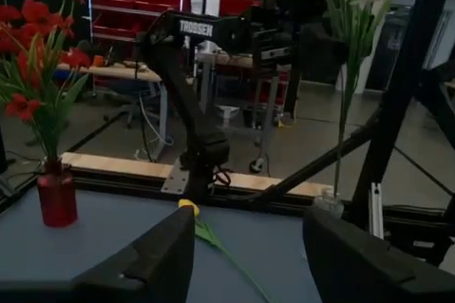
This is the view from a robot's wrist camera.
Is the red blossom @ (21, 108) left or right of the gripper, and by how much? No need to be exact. 0.26 m to the left.
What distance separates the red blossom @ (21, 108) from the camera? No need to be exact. 0.37 m.
